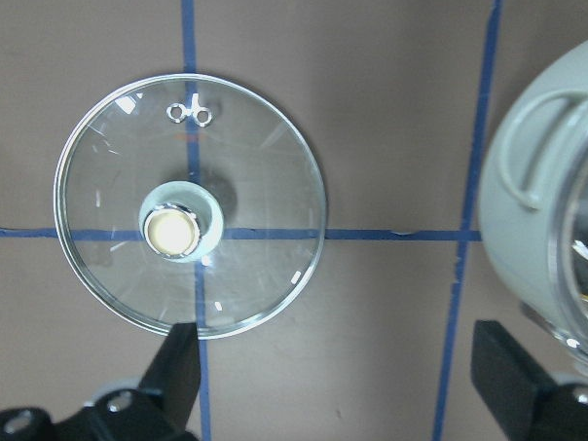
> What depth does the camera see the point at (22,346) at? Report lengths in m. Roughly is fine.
Close to 0.43m.
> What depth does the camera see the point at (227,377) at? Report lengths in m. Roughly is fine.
Close to 0.43m.
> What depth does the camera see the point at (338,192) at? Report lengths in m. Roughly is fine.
Close to 0.38m.
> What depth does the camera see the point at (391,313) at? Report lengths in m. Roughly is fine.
Close to 0.41m.
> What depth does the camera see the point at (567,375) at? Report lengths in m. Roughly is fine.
Close to 0.43m.
